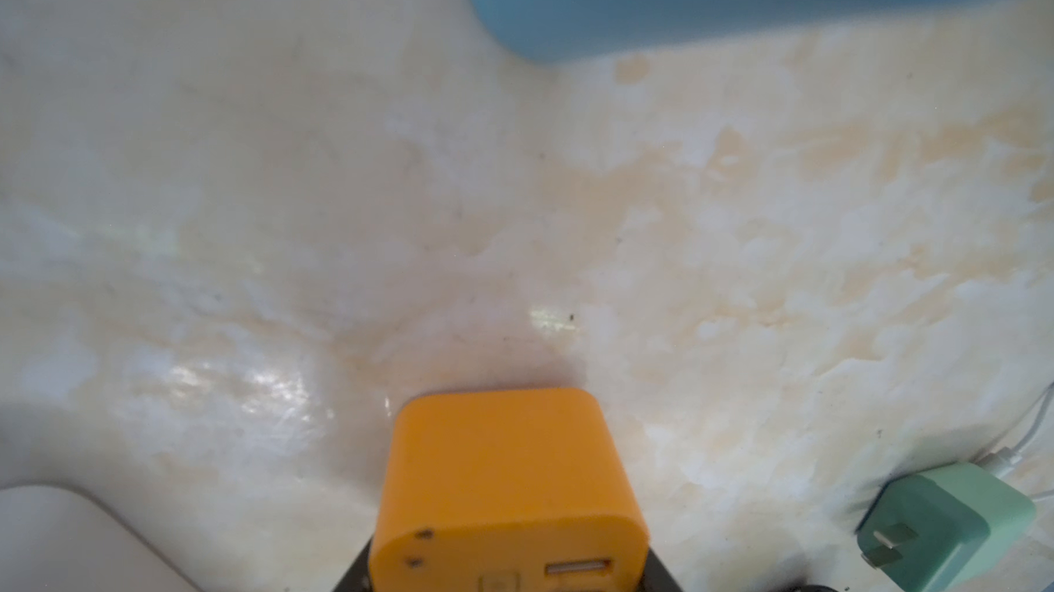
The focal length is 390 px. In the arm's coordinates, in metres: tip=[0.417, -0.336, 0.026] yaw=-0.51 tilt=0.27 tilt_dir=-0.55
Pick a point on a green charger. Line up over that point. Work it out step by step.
Green charger: pixel (947, 518)
Where the gripper would land: (510, 544)
Offset right in the image ~ 0.174 m
Offset up in the image ~ -0.044 m, after correcting for the viewing angle (in raw pixels, the point is above the landing spot)
Image right, in the arm's axes = (cos(yaw), sin(yaw)) = (cos(-0.51), sin(-0.51)) = (0.873, -0.488)
Image up, in the arm's axes = (-sin(yaw), cos(yaw)) = (0.488, 0.873)
Move = offset right * image right + offset up * image up = 0.174 * (0.873, -0.488) + (-0.044) * (0.488, 0.873) = (0.130, -0.123) m
Goal = tip + move = (0.417, -0.336) + (0.130, -0.123) = (0.547, -0.459) m
Length of the move = sqrt(0.130**2 + (-0.123)**2) = 0.179 m
Already lined up (within 0.02 m)? 0.179 >= 0.02, so no
